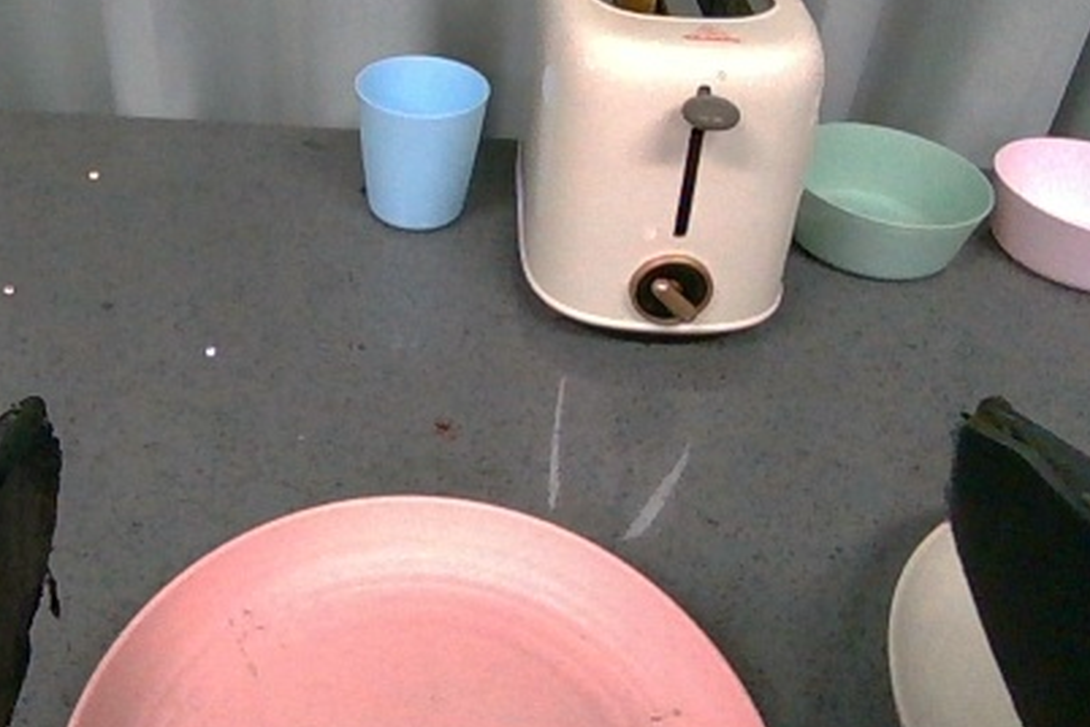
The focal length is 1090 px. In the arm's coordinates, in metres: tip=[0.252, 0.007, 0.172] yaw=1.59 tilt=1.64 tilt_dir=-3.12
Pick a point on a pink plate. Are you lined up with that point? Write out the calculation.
Pink plate: pixel (378, 671)
Going straight down, the gripper lands: below the image
Error right in the image: about -0.012 m
Error up in the image: about 0.196 m
Image right, in the arm's axes = (cos(yaw), sin(yaw)) = (cos(1.59), sin(1.59)) = (-0.019, 1.000)
Image up, in the arm's axes = (-sin(yaw), cos(yaw)) = (-1.000, -0.019)
Move = error right * image right + error up * image up = -0.012 * (-0.019, 1.000) + 0.196 * (-1.000, -0.019) = (-0.196, -0.016) m
New position = tip + move = (0.252, 0.007) + (-0.196, -0.016) = (0.056, -0.009) m
Length of the move = sqrt((-0.196)^2 + (-0.016)^2) = 0.197 m
Lined up (within 0.02 m)? 0.197 >= 0.02, so no
